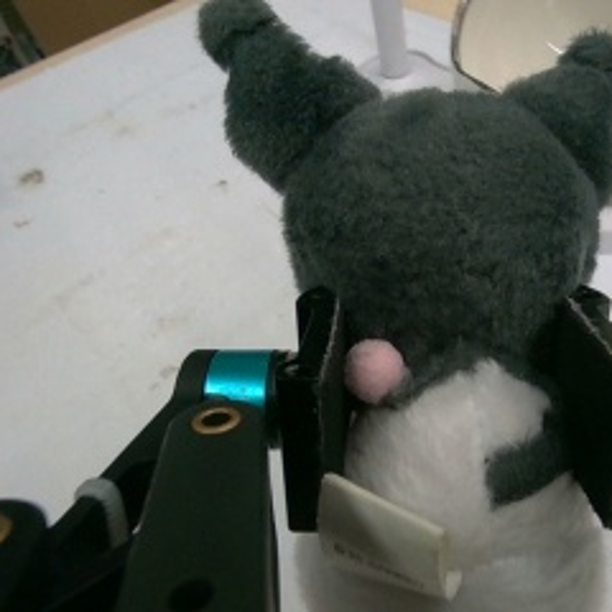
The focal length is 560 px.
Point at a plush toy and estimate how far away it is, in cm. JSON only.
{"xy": [447, 187], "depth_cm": 7.4}
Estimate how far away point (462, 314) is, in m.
0.077
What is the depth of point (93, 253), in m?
0.330
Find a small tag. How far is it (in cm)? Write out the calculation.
Position in the image: (383, 544)
Opposite edges: (320, 512), (460, 581)
Apparent size = √((460 - 320)² + (581 - 512)²) = 156 px
True size ≈ 2.1 cm
Distance from the camera = focal length × true size / apparent size = 560 × 2.1 / 156 = 7.5 cm
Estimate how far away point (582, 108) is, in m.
0.091
